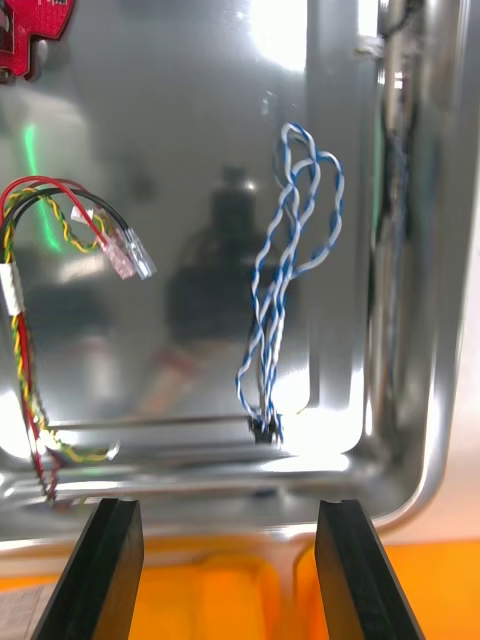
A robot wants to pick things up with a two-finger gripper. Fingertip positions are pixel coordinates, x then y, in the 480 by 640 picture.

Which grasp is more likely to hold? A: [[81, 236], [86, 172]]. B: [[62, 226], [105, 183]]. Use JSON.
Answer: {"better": "B", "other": "slips"}

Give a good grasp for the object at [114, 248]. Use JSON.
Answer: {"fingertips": [[79, 254], [127, 208]]}

